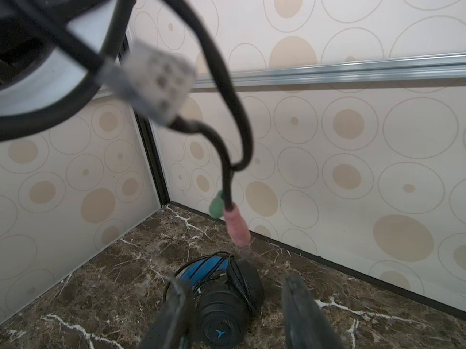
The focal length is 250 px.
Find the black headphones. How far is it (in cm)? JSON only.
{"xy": [229, 301], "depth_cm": 43.8}
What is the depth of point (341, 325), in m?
0.463
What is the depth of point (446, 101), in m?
0.384
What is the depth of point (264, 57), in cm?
53.3
